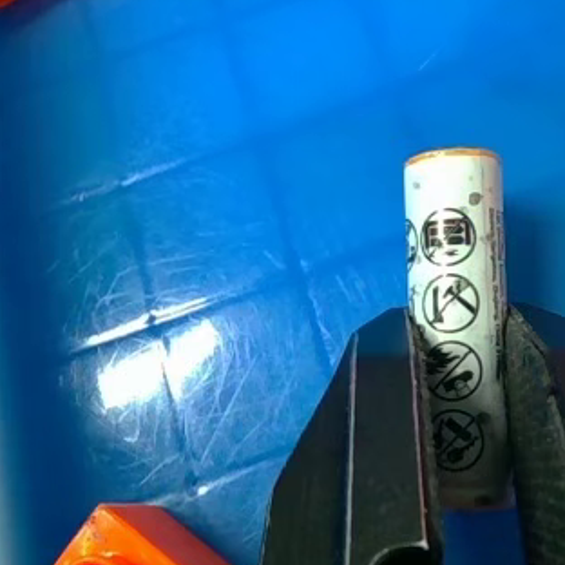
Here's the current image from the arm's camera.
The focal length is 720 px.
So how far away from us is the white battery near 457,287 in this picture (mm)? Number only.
95
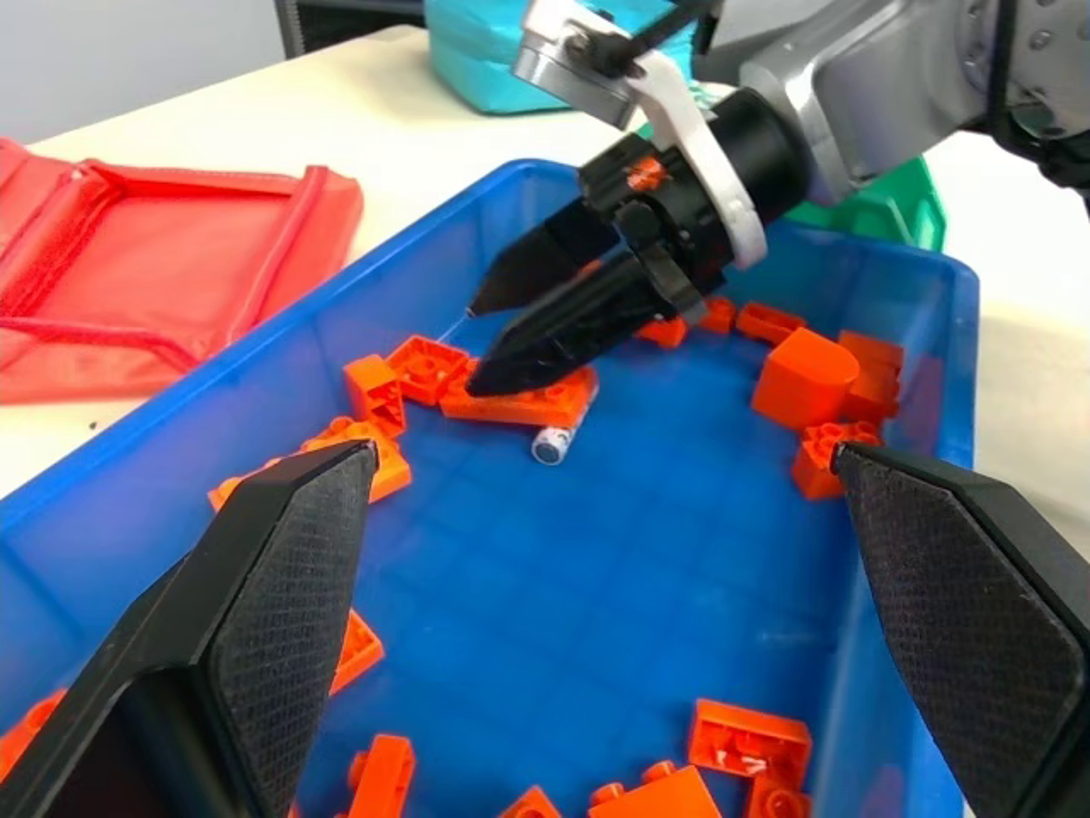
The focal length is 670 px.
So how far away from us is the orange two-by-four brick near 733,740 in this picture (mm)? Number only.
183
